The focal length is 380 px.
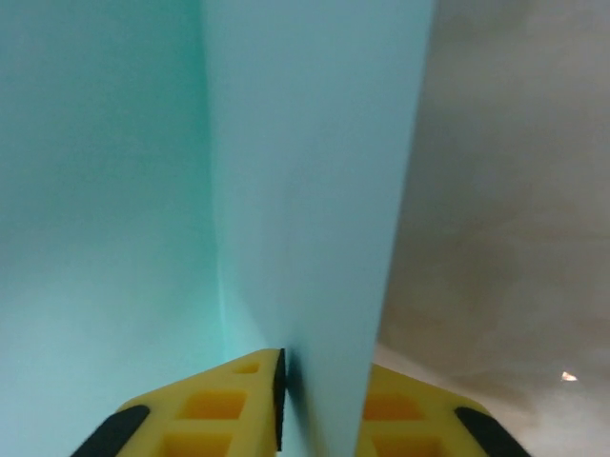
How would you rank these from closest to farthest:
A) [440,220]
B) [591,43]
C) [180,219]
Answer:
[591,43] → [440,220] → [180,219]

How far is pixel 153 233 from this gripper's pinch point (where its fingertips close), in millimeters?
71

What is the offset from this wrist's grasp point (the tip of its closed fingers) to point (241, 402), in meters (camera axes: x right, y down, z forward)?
(-0.012, -0.002, -0.024)

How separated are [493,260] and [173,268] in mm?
103

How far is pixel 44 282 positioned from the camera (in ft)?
0.446

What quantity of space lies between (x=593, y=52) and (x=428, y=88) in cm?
2.7

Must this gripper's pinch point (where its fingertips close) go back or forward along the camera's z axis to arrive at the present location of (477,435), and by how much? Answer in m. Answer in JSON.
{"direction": "back", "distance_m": 0.037}

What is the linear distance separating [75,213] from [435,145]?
0.115 meters

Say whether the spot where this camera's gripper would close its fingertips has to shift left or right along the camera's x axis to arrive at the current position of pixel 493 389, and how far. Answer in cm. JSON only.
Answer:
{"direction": "right", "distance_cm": 4.5}

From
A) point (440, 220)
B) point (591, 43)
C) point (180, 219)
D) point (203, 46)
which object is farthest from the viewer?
point (180, 219)

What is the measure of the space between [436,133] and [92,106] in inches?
3.90

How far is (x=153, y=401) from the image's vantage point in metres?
0.066

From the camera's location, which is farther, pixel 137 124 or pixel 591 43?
pixel 137 124

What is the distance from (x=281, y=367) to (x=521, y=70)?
77mm

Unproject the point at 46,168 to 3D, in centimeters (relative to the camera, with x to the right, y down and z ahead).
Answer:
(-8.2, -2.0, 12.0)

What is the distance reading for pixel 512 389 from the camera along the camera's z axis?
8.6 cm

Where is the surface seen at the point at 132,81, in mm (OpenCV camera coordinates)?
(-49, -44, 110)

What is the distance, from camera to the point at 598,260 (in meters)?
0.070

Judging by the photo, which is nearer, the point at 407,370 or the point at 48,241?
the point at 407,370

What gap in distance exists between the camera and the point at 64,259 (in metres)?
0.133

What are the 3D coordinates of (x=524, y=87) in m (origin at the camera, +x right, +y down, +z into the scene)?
(0.042, -0.027, 0.069)

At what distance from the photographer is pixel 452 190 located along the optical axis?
8.1 cm

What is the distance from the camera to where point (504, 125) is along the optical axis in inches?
2.84

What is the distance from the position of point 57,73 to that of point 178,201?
0.051 metres

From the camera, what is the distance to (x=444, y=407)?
6.4 cm

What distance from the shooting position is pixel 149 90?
111mm

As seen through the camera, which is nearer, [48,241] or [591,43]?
[591,43]
